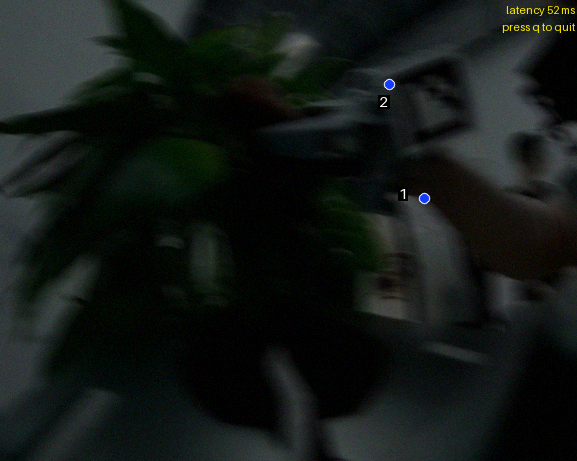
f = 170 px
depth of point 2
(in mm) Close to 73 mm.
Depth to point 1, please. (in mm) Depth: 144 mm.
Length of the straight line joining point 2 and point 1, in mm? Around 117 mm.
